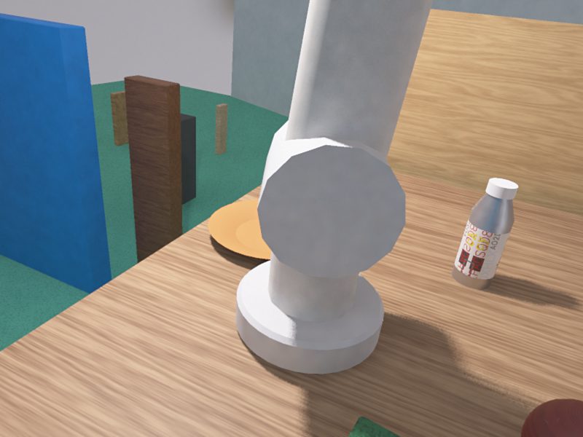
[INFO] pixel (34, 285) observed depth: 178.2 centimeters
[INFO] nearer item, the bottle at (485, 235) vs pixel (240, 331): pixel (240, 331)
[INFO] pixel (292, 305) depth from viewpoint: 37.5 centimeters
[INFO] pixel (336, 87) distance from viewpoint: 29.0 centimeters
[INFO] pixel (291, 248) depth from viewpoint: 32.4 centimeters
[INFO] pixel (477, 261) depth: 49.7 centimeters
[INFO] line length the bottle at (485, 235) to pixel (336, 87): 29.0 centimeters
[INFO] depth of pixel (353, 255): 32.6 centimeters
